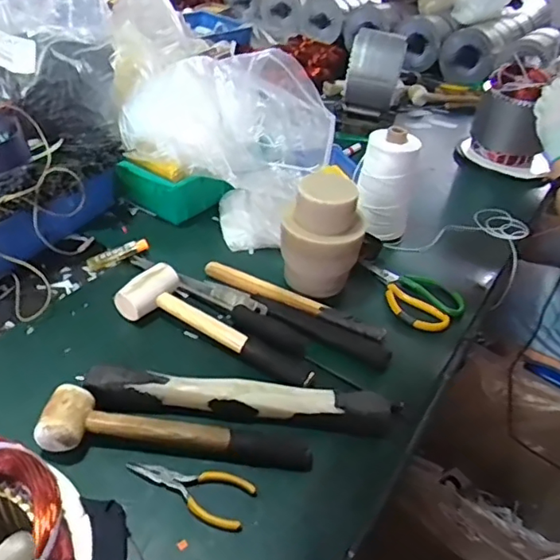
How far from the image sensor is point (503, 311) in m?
1.240

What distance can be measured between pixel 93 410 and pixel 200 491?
133 millimetres

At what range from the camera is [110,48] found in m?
0.876

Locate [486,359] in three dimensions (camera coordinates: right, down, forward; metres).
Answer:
(0.443, 0.171, 1.178)

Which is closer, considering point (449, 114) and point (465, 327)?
point (465, 327)

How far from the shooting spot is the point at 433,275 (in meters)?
0.917

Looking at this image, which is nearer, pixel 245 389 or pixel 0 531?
pixel 0 531

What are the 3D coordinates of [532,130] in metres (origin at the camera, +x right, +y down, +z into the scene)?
(0.524, -0.309, 1.139)

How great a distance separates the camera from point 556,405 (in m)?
1.111

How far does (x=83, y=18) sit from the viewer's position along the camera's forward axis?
0.820 m

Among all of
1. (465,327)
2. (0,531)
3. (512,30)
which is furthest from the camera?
(512,30)

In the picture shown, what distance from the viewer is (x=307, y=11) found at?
1940mm

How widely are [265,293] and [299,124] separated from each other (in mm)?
327

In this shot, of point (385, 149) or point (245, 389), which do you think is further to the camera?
point (385, 149)

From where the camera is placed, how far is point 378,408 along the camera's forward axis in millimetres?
590

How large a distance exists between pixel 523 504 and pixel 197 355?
0.950m

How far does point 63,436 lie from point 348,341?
34.5 cm

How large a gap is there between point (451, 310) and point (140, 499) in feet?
1.570

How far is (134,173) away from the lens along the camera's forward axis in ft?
2.841

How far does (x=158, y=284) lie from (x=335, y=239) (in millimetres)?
233

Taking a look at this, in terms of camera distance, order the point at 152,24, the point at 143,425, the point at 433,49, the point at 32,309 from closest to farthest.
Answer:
the point at 143,425 → the point at 32,309 → the point at 152,24 → the point at 433,49

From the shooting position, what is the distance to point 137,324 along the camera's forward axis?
694 mm

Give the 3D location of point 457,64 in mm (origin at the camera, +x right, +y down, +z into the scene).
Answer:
(584, -710, 1804)
